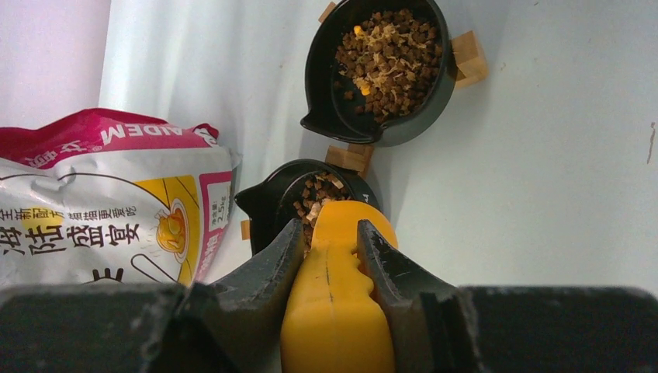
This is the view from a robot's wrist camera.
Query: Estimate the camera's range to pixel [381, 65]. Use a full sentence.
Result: Pixel [381, 65] sits 10.4in from the camera.
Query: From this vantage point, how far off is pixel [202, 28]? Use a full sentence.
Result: Pixel [202, 28] sits 19.2in from the camera.
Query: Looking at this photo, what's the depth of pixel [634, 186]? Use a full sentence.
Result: Measured from the camera, pixel [634, 186] is 8.2in away.
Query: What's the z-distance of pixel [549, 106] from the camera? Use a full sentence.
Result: Pixel [549, 106] appears at a camera distance of 9.3in.
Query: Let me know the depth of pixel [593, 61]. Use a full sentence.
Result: Looking through the camera, pixel [593, 61] is about 8.8in away.
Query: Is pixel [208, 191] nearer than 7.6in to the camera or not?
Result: no
